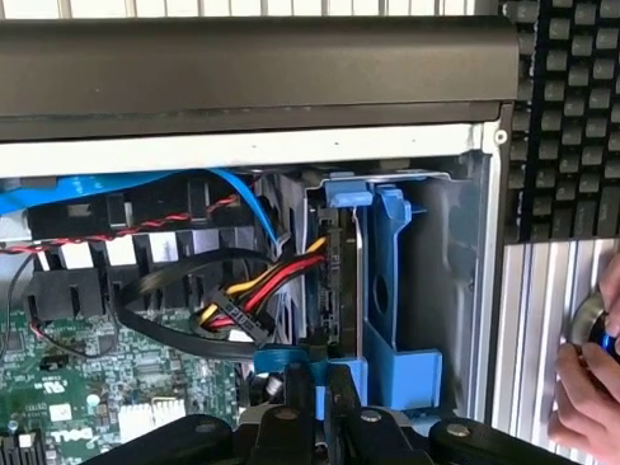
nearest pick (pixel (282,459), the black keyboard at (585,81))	pixel (282,459)
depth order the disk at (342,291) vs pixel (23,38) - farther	the disk at (342,291)
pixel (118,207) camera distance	21.9 centimeters
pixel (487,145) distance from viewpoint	18.6 centimeters
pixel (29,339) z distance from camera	31.3 centimeters
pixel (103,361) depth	32.6 centimeters
